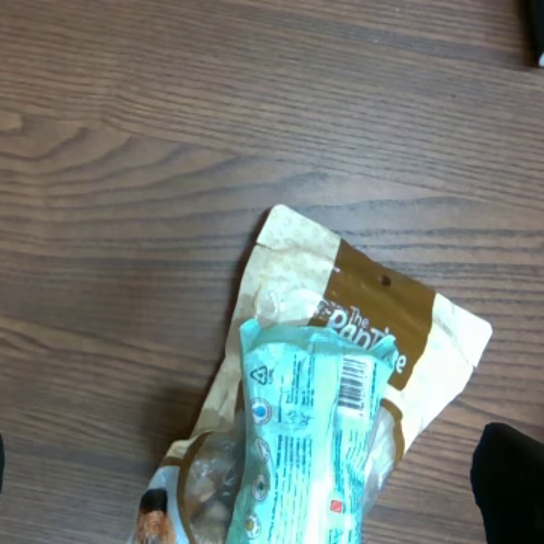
(1) how far left or right do the fingers have to go to be in line with the teal packet at (x=315, y=378)
Solution: right by 4.3 centimetres
(2) What's the left-right separation from the fingertips to the little barcode?
Solution: right by 6.3 centimetres
(3) What's the along-axis gap between the gripper tips and the teal packet at (x=315, y=378)?
Solution: approx. 12.5 centimetres
